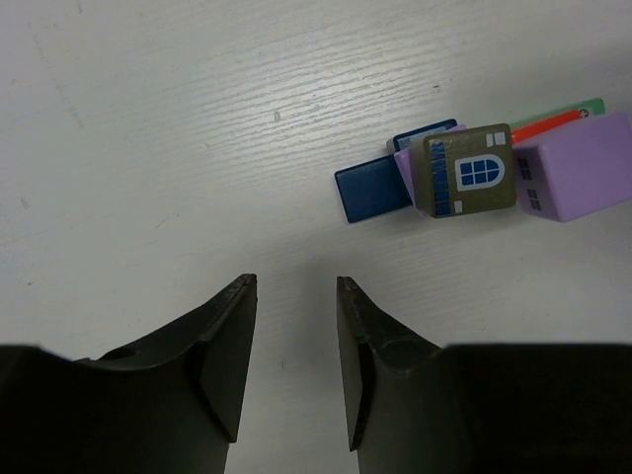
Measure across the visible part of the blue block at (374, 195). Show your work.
Physical size: about 2.9 cm
Edges: (364, 163), (380, 214)
Size in pixels = sqrt((380 - 364)^2 + (214 - 163)^2) = 53 px
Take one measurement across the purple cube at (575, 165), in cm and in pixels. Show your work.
Physical size: about 3.1 cm
Edges: (562, 126), (591, 212)
Size in pixels = sqrt((591 - 562)^2 + (212 - 126)^2) = 91 px
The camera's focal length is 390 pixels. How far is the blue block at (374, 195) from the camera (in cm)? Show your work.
Distance from the camera = focal length * physical size / size in pixels = 390 * 2.9 / 53 = 21.3 cm
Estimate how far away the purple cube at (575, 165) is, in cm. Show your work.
Distance from the camera = focal length * physical size / size in pixels = 390 * 3.1 / 91 = 13.3 cm
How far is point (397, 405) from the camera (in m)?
0.051
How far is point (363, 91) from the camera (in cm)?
21.5
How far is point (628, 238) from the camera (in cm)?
21.9
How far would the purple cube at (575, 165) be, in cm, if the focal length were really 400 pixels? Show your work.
Distance from the camera = focal length * physical size / size in pixels = 400 * 3.1 / 91 = 13.6 cm
